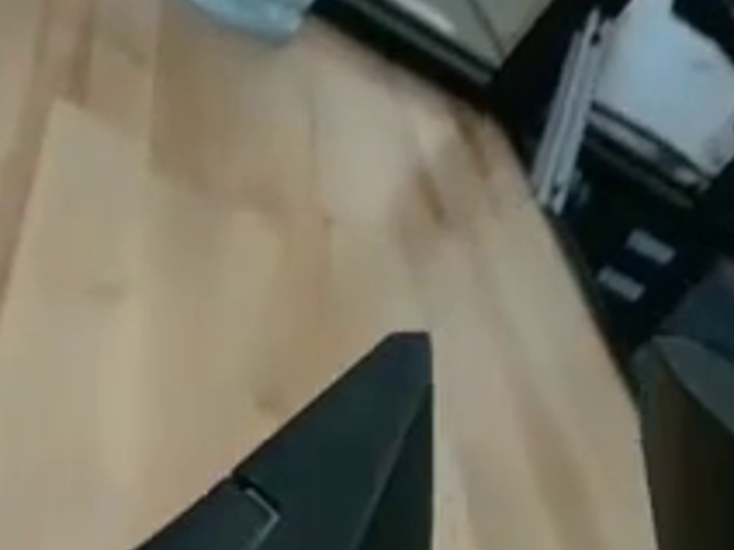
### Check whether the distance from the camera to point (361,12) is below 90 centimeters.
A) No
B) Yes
B

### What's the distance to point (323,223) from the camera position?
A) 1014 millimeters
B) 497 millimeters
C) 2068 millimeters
B

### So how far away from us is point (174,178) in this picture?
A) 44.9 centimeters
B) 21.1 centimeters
A

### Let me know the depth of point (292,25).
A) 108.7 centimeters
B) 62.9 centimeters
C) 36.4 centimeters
B

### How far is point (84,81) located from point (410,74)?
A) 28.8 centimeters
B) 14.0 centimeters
A

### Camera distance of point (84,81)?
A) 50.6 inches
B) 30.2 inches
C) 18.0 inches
C

